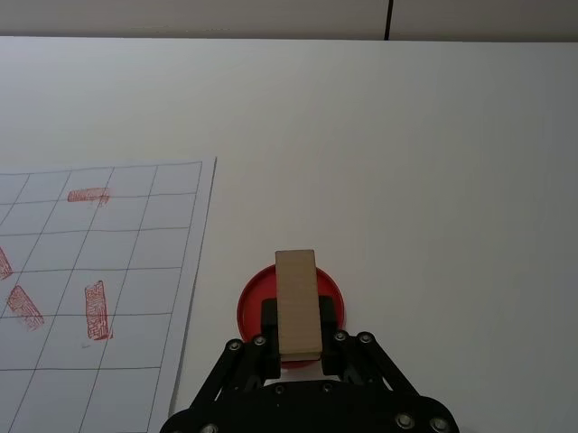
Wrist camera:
Guess how far the spot at [502, 185] is from the lens.
a: 3 inches
b: 5 inches
c: 7 inches
d: 10 inches
d: 10 inches
Is the spot at [324, 62] at less than 8 inches from the camera?
a: Yes
b: No
b: No
Estimate depth: the spot at [74, 152].
a: 13 inches
b: 8 inches
a: 13 inches
For the spot at [238, 175] and the spot at [529, 402], which is farther from the camera?
a: the spot at [238, 175]
b: the spot at [529, 402]
a: the spot at [238, 175]
What's the distance to the spot at [452, 206] from the camera position?
a: 15 inches
b: 7 inches
c: 10 inches
d: 5 inches
c: 10 inches
Depth to the spot at [125, 387], please.
a: 8 inches
b: 5 inches
a: 8 inches
How far do you reckon the spot at [125, 387] is from the spot at [529, 402]?
a: 2 inches
b: 9 inches
c: 4 inches
b: 9 inches
Kindly provide the distance between the spot at [452, 206] and the spot at [238, 175].
a: 9 inches
b: 4 inches
c: 14 inches
d: 7 inches
d: 7 inches
